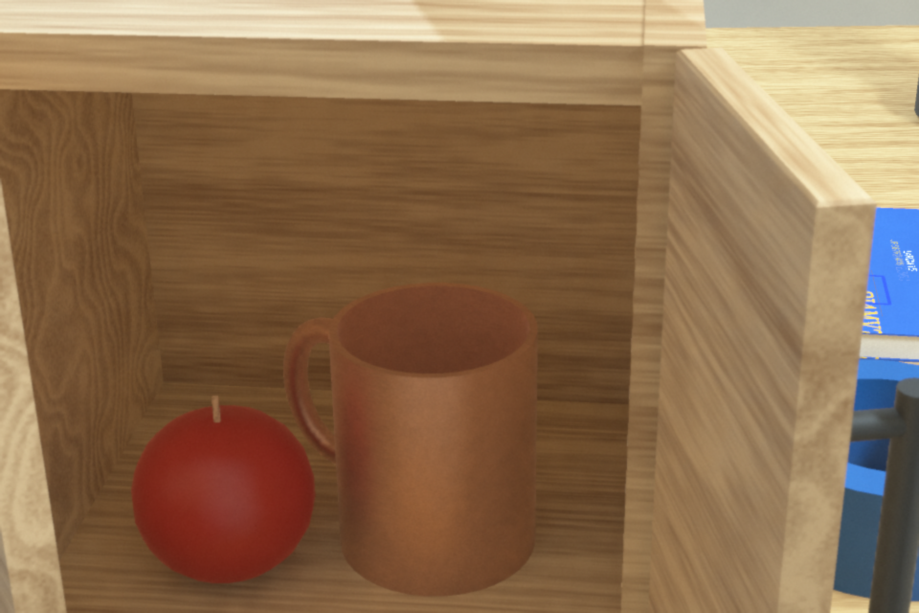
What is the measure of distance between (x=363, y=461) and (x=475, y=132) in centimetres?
16.6

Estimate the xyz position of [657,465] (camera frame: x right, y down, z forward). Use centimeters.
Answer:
(6.4, 5.2, 50.9)

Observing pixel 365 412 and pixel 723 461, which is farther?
pixel 365 412

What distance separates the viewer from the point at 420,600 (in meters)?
0.59

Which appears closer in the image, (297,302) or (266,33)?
(266,33)

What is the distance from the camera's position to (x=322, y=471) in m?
0.67

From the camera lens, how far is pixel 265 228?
700 millimetres

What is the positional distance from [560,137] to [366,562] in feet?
0.65

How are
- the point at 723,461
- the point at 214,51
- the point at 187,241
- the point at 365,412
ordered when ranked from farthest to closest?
1. the point at 187,241
2. the point at 365,412
3. the point at 214,51
4. the point at 723,461

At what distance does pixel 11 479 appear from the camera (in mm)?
422

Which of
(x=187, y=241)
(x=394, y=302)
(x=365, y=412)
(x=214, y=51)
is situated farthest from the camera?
(x=187, y=241)

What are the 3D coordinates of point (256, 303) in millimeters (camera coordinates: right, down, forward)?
(-93, -2, 718)

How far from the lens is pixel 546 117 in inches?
26.07

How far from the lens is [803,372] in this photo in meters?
0.36

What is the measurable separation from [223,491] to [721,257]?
8.91 inches

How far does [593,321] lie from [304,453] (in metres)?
0.17

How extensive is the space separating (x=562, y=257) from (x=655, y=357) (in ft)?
0.65

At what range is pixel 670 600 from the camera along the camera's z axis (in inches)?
19.86

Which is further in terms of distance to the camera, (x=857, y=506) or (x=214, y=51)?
(x=857, y=506)

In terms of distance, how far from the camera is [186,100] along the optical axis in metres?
0.68

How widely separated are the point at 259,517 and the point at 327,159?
18.1cm

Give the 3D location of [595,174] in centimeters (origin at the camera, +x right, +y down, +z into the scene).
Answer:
(5.8, -5.6, 67.1)

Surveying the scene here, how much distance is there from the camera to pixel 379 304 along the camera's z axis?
61.2 centimetres
